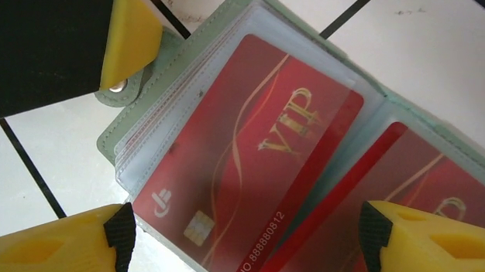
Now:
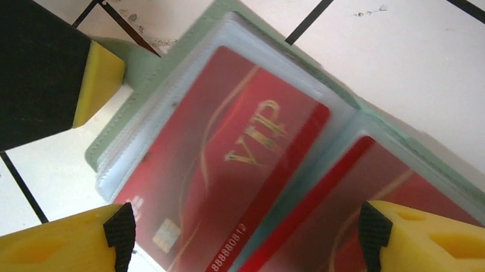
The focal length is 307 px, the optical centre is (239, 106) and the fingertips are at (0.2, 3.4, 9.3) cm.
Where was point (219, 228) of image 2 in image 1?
[255, 217]
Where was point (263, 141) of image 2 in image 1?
[298, 129]
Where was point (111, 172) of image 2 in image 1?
[133, 163]
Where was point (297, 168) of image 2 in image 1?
[332, 154]
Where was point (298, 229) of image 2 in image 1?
[329, 219]
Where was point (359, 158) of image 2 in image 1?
[391, 143]
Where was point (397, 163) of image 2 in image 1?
[429, 148]
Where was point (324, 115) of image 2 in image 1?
[356, 103]
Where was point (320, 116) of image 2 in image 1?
[352, 104]
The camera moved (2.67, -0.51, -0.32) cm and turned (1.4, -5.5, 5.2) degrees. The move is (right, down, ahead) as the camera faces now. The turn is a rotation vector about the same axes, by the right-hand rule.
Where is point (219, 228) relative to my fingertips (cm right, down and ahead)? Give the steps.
Same point in image 1: (255, 217)
Lens distortion: small
Without the rotation = (255, 217) rotated by (-1.4, 5.5, -5.2) degrees = (296, 224)
Shift in x = 296 − 219 = 77 px
Pixels from centre = 296 − 239 = 57 px
Depth = (focal length × move right − pixels from centre × move ahead) / shift = (307 × 2.67 − 57 × (-0.32)) / 77 = (819.69 − (-18.24)) / 77 = 837.93 / 77 = 10.9 cm
Right of the camera = (x − centre x) × depth / focal length = (219 − 239) × 10.9 / 307 = -0.7 cm
Down from the camera = (y − centre y) × depth / focal length = (228 − 106) × 10.9 / 307 = 4.3 cm
Offset = (right, down, depth) − fingertips = (-0.7, 4.3, 10.9) − (0.2, 3.4, 9.3) = (-0.9, 0.9, 1.6) cm
Between the fingers? maybe
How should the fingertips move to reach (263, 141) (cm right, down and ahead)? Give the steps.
Same point in image 1: (298, 129)
Lens distortion: small
Without the rotation = (298, 129) rotated by (-1.4, 5.5, -5.2) degrees = (332, 130)
Shift in x = 332 − 263 = 69 px
Pixels from centre = 332 − 239 = 93 px
Depth = (focal length × move right − pixels from centre × move ahead) / shift = (307 × 2.67 − 93 × (-0.32)) / 69 = (819.69 − (-29.76)) / 69 = 849.45 / 69 = 12.3 cm
Right of the camera = (x − centre x) × depth / focal length = (263 − 239) × 12.3 / 307 = 1.0 cm
Down from the camera = (y − centre y) × depth / focal length = (141 − 106) × 12.3 / 307 = 1.4 cm
Offset = (right, down, depth) − fingertips = (1.0, 1.4, 12.3) − (0.2, 3.4, 9.3) = (0.8, -2.0, 3.0) cm
Between the fingers? no
